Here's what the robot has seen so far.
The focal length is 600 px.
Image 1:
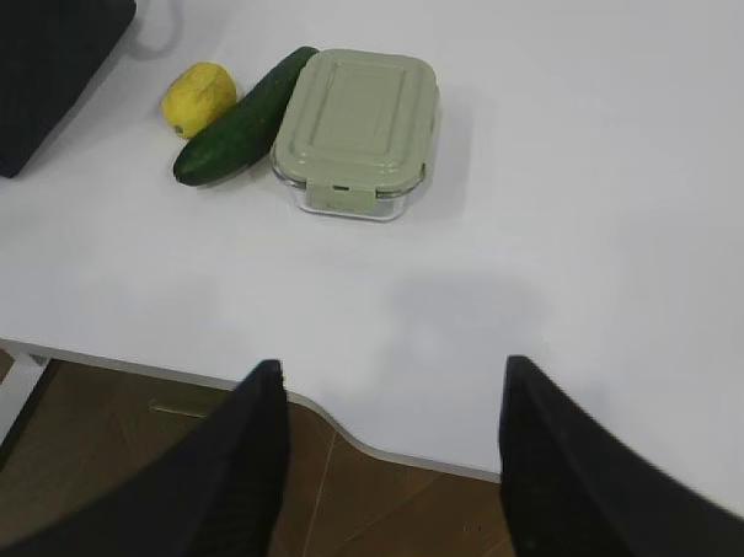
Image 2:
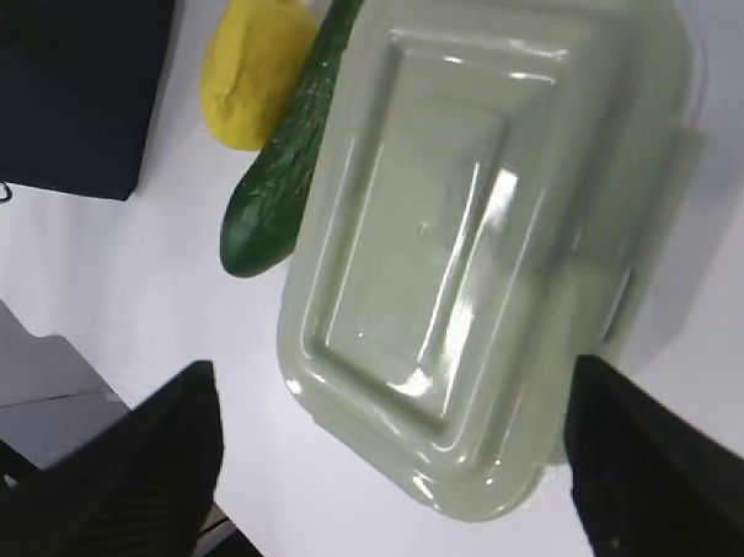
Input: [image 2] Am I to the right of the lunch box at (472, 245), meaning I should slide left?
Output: nope
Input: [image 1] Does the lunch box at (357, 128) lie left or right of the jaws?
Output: left
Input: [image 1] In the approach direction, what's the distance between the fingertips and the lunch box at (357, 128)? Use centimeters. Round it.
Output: approx. 32 cm
